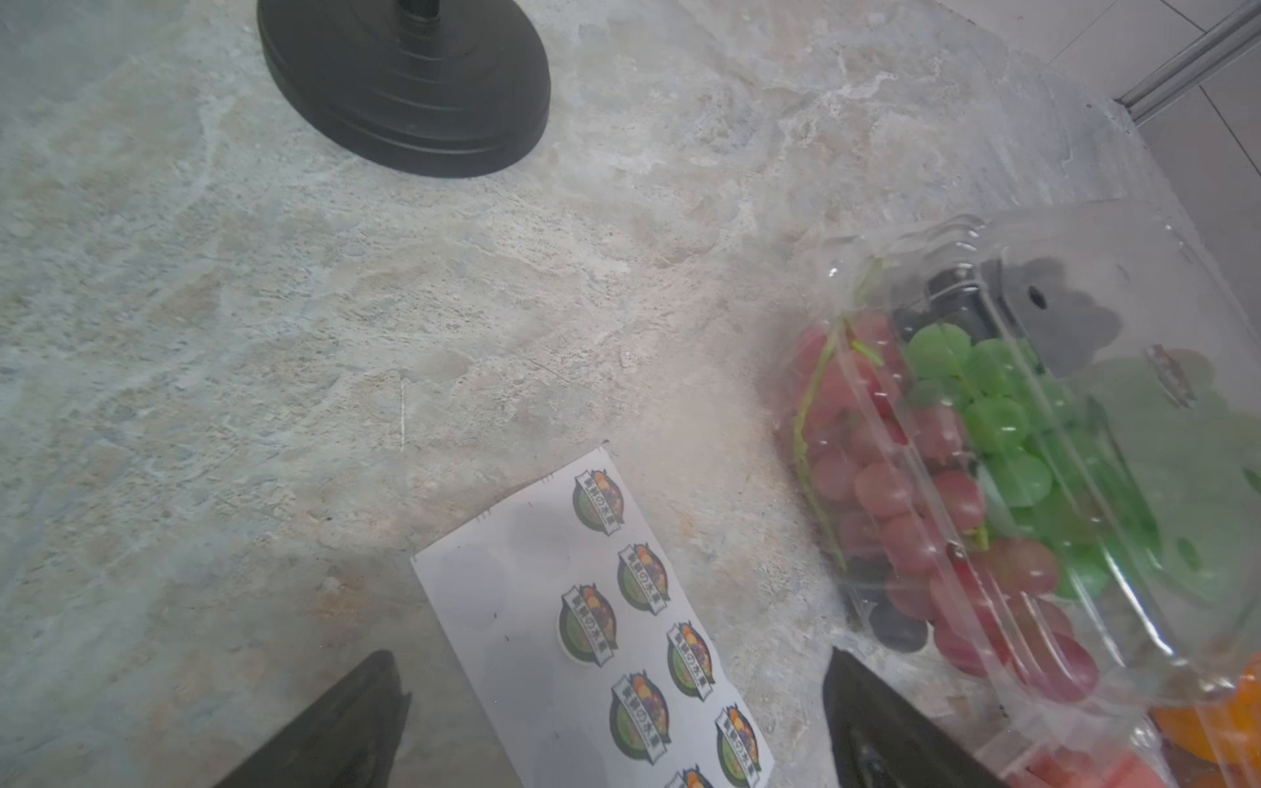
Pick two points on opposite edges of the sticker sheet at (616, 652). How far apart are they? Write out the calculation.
Physical span ≈ 7.0 cm
Edge pixels: (490, 721), (693, 611)
Span in pixels = √((693 − 490)² + (721 − 611)²) = 231 px
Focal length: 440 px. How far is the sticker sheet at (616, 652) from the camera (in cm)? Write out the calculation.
Distance = focal length × physical span ÷ span in pixels = 440 × 7.0 ÷ 231 = 13.3 cm
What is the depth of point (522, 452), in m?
0.153
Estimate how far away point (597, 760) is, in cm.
12.9
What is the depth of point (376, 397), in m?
0.143
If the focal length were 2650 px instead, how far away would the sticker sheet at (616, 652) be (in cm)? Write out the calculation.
Distance = focal length × physical span ÷ span in pixels = 2650 × 7.0 ÷ 231 = 80.3 cm
